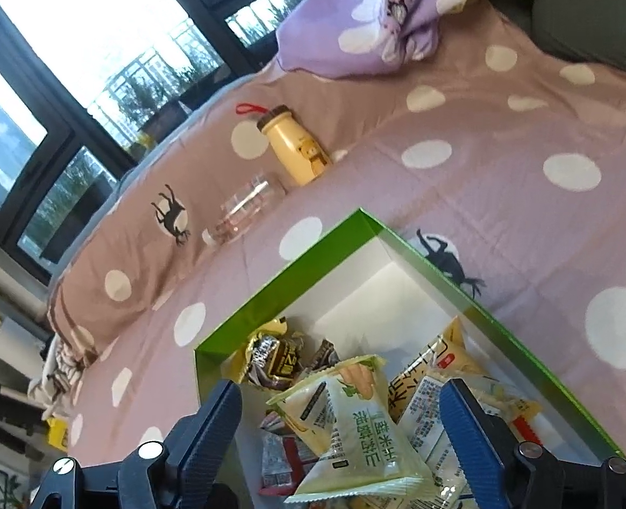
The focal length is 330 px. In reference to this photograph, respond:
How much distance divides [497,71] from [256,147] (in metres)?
0.468

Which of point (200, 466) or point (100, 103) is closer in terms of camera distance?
point (200, 466)

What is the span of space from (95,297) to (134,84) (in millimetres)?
896

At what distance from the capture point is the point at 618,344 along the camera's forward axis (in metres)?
0.147

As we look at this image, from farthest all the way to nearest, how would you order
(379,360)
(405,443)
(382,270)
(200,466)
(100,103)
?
(100,103) > (382,270) > (379,360) > (405,443) > (200,466)

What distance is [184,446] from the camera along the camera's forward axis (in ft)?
0.236

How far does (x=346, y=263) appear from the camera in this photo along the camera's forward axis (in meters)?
0.300

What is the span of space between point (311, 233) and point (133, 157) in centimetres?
106.9

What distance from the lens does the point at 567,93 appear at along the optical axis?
0.348 metres

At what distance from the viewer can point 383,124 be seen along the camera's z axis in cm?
53.8

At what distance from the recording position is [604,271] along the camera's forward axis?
18.6cm

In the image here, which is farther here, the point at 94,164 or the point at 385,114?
the point at 94,164

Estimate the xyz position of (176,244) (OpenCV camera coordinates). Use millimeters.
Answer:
(-267, -26, 610)

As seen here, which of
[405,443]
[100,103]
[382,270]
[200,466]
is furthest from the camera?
[100,103]

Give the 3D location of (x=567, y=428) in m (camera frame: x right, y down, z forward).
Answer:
(0.146, 0.096, 0.130)

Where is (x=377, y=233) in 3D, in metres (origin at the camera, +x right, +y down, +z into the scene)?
(0.056, -0.019, 0.287)

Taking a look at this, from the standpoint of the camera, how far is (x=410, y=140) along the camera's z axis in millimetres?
454

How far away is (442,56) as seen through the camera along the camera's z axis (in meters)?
0.494

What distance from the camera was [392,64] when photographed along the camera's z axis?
44.8 centimetres

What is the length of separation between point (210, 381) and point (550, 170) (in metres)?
0.404

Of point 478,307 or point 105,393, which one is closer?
point 478,307

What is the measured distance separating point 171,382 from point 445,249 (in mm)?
381

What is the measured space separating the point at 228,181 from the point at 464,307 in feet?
1.617
